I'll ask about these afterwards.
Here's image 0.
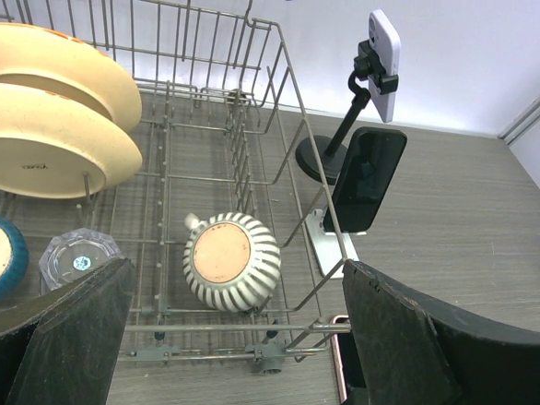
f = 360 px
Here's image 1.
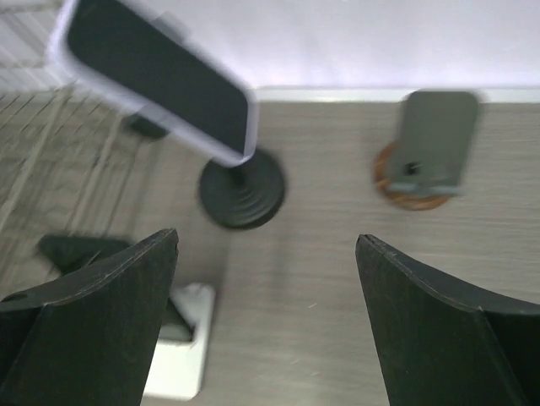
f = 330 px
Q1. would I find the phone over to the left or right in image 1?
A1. Left.

